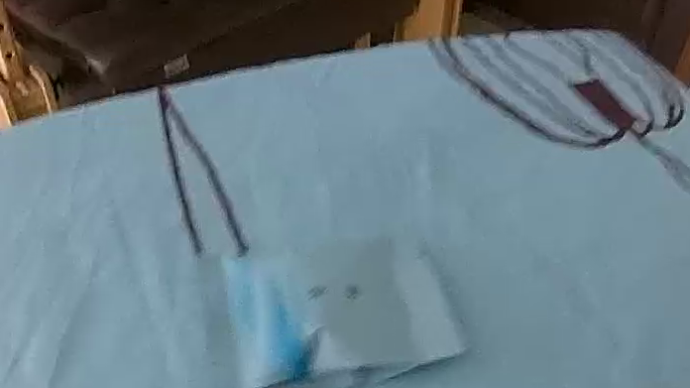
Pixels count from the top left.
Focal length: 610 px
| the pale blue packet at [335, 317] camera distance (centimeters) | 17.1 |
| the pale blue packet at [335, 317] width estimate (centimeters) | 4.5 |
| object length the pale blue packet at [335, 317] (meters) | 0.066 |
